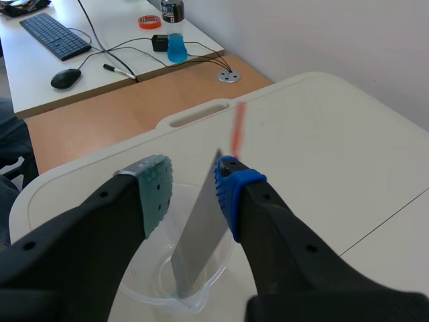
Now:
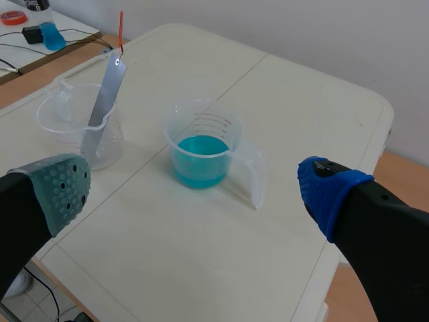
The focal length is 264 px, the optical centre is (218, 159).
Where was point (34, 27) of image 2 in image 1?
[163, 35]
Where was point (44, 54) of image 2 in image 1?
[164, 65]
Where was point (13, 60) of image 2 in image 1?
[135, 65]
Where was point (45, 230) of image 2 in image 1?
on the gripper
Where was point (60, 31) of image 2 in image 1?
[185, 43]
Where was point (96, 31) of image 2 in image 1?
[219, 49]
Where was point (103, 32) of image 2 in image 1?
[227, 51]
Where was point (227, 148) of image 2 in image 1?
out of view
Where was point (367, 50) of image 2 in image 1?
out of view
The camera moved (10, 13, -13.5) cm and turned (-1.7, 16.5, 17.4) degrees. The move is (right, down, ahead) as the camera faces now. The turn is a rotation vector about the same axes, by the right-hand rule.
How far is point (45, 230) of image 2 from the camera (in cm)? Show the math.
In image 1: it moves with the camera, so can't triangulate
Estimated depth ≈ 9.2 cm
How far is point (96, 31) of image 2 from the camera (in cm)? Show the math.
In image 1: (219, 49)
Lens distortion: small
With the camera's turn undone = (219, 49) rotated by (1.7, -16.5, -17.4) degrees = (104, 50)
Disparity in y = 50 − 31 = 19 px
Pixels from centre = 50 − 159 = -109 px
Depth = (focal length × move down − pixels from centre × move ahead) / disparity = (264 × 13 − (-109) × (-13.5)) / 19 = (3432 − 1471.5) / 19 = 1960.5 / 19 = 103.2 cm
